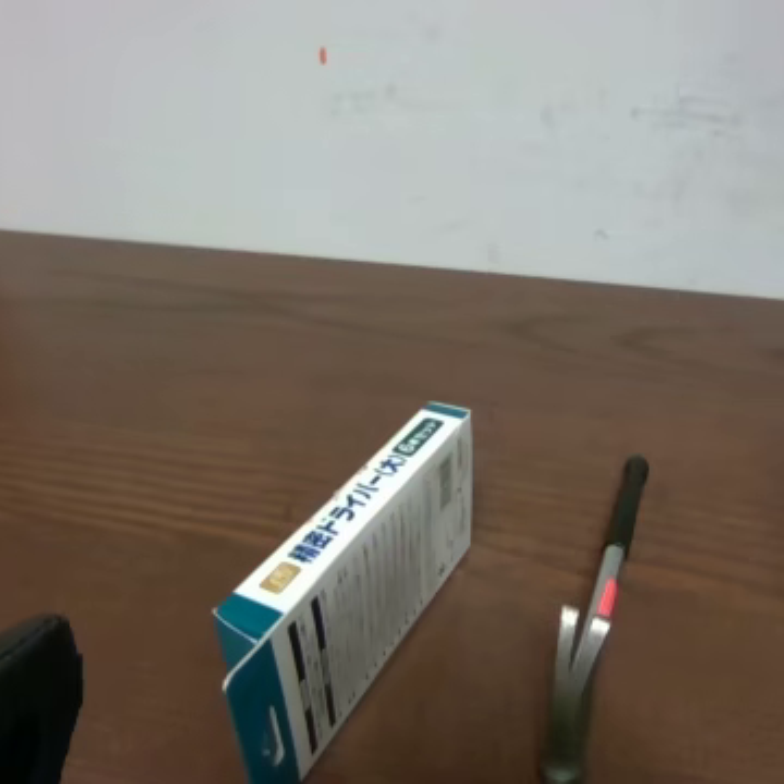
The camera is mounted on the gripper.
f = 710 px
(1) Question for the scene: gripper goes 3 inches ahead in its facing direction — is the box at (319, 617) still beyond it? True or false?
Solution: true
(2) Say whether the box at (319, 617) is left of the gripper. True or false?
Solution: true
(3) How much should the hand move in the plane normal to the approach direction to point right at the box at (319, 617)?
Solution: 1.9 inches left / 3.6 inches down
